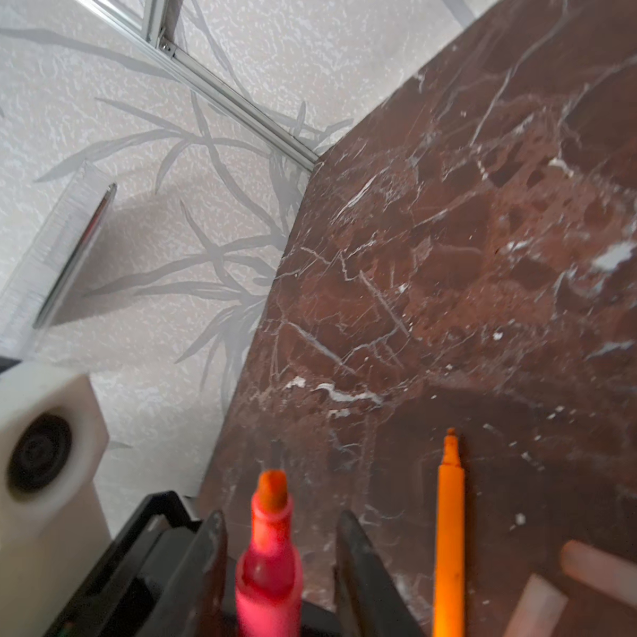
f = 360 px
Moving the orange pen at (x=450, y=578) and the pink pen at (x=269, y=569) only sideways so that one eclipses the other as seen from the camera, which gets eclipsed, the orange pen at (x=450, y=578) or the pink pen at (x=269, y=569)? Format: JSON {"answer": "the orange pen"}
If pixel size alone were used to judge real size, would that method overestimate or underestimate the orange pen at (x=450, y=578) relative to the pink pen at (x=269, y=569)? Format: JSON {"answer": "underestimate"}
After a horizontal flip of this frame, like a selfie preview, where would the orange pen at (x=450, y=578) appear: left or right? Format: JSON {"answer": "left"}
To make space for a caption beside the pink pen at (x=269, y=569), away from the orange pen at (x=450, y=578), should the image be padded on the right or left edge? Format: JSON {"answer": "left"}
